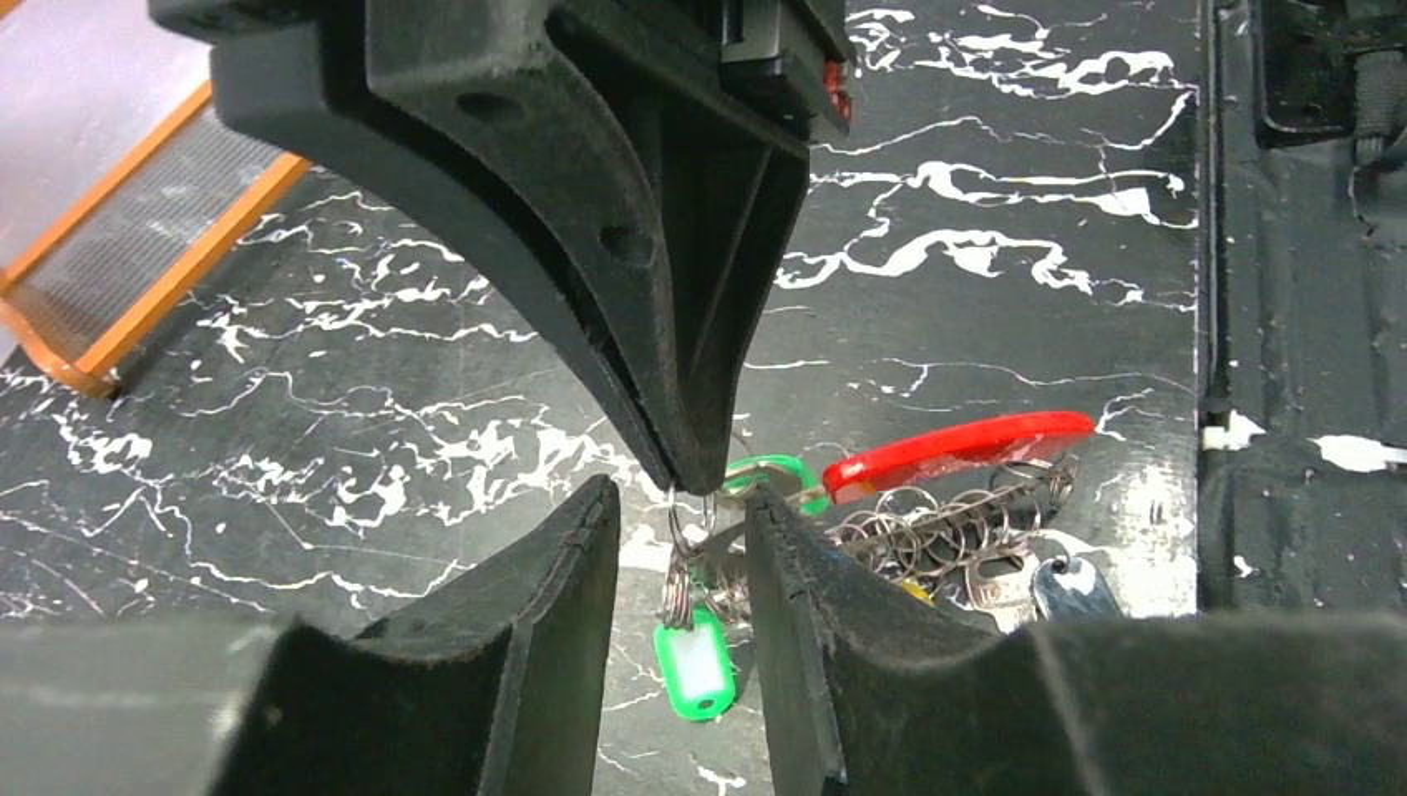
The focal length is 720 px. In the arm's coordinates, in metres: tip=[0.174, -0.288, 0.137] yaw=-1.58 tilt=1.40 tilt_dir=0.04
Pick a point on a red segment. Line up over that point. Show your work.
Red segment: at (984, 443)
Where the gripper would land: (787, 623)
Gap right in the picture ≈ 0.064 m
Gap up in the picture ≈ 0.014 m
Picture right, in the arm's axes = (cos(yaw), sin(yaw)) = (cos(-1.58), sin(-1.58)) = (-0.009, -1.000)
Picture up, in the arm's axes = (-sin(yaw), cos(yaw)) = (1.000, -0.009)
Move = gap right * picture right + gap up * picture up = 0.064 * (-0.009, -1.000) + 0.014 * (1.000, -0.009) = (0.013, -0.064) m
New position = tip + move = (0.174, -0.288) + (0.013, -0.064) = (0.187, -0.352) m
Distance to move = sqrt(0.013^2 + (-0.064)^2) = 0.065 m
Already lined up (within 0.02 m)? 0.065 >= 0.02, so no
